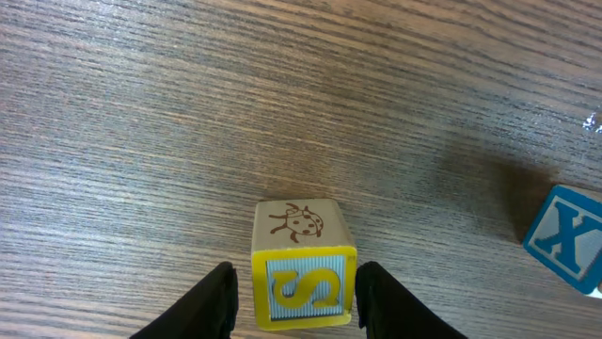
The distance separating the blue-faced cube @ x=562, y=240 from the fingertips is 10.0 centimetres.
